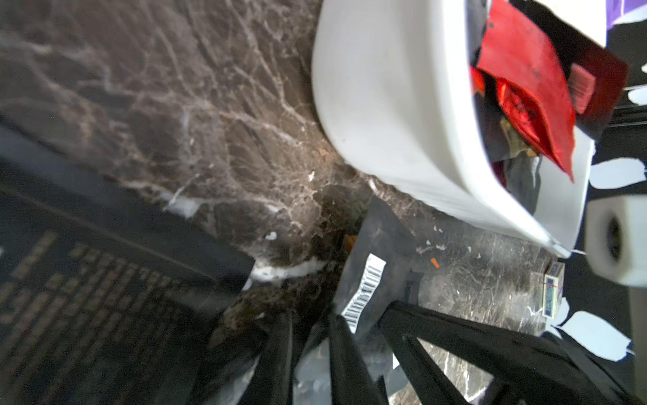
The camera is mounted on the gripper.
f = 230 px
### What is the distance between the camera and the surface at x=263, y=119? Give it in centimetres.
Somewhere near 8.9 cm.

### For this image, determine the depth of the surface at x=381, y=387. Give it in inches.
It's roughly 5.4 in from the lens.

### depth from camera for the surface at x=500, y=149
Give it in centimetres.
13.1 cm from the camera.

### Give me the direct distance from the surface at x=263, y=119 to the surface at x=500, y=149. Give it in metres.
Somewhere around 0.134 m.

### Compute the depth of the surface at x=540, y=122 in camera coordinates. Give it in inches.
Its depth is about 5.1 in.

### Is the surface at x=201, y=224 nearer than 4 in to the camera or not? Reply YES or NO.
YES.

